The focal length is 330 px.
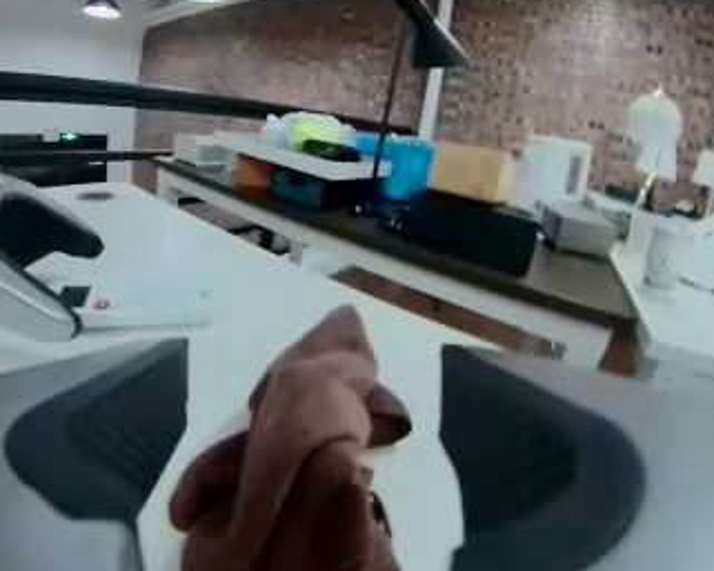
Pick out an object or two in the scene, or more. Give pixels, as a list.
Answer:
- brown cloth (294, 507)

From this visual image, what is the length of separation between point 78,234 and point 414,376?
0.904 feet

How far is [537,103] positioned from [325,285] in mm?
2471

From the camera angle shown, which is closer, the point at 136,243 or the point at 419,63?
the point at 136,243

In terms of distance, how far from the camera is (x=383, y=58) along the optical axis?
2.448 meters

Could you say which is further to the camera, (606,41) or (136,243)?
(606,41)

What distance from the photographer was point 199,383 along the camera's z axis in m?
0.201

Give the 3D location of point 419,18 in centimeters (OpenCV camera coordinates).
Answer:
(14.1, -50.3, 51.6)

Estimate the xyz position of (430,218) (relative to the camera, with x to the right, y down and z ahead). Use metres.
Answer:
(0.117, -0.101, 0.522)

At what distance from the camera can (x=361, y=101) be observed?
105.83 inches

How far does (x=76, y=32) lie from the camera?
310.5cm

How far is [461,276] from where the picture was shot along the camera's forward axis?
19.57 inches

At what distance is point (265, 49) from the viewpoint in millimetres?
3005

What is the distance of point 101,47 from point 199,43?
6.717 feet

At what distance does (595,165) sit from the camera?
199.8 cm

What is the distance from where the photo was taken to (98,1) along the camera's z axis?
248.3 cm

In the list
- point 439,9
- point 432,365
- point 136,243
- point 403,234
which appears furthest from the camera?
point 439,9

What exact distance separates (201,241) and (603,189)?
2.562 metres
